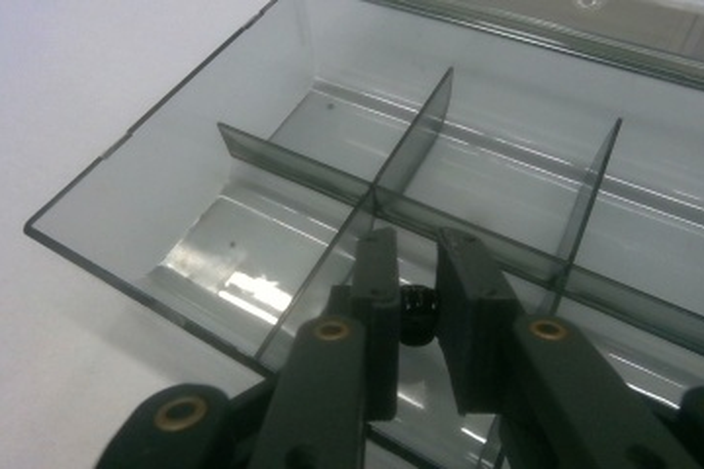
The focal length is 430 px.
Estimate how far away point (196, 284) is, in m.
0.14
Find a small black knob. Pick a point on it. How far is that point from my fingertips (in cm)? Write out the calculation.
Where the fingertips would meet: pixel (412, 259), depth ≈ 11.2 cm
Small black knob: pixel (415, 311), depth ≈ 9.5 cm
Ahead = object depth − fingertip depth = 9.5 − 11.2 = -1.7 cm
Right of the fingertips ≈ -0.1 cm
Down from the fingertips ≈ 1.1 cm
Total distance = √(ahead² + right² + down²) = √((-1.7)² + (-0.1)² + 1.1²) = 2.0 cm
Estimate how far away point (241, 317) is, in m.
0.13
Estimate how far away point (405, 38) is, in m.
0.16
